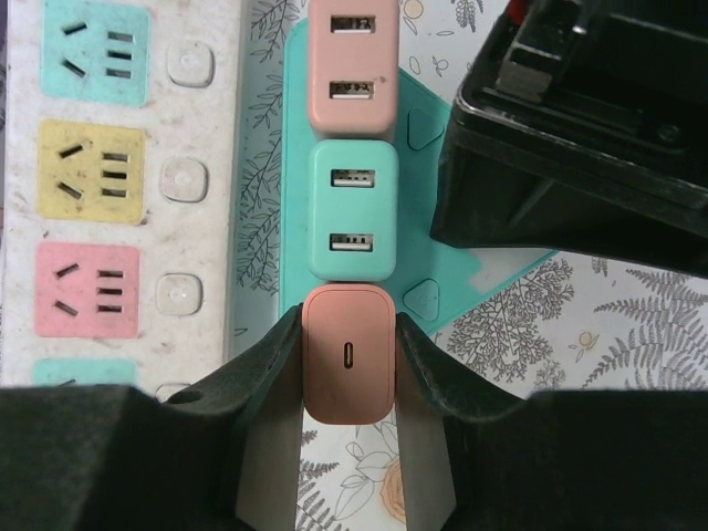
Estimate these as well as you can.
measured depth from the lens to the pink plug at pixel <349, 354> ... 5.1 inches
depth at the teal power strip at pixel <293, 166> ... 6.3 inches
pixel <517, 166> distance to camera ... 3.6 inches
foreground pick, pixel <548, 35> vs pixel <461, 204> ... pixel <548, 35>
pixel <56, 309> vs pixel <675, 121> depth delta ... 2.8 inches
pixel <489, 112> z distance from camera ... 3.3 inches
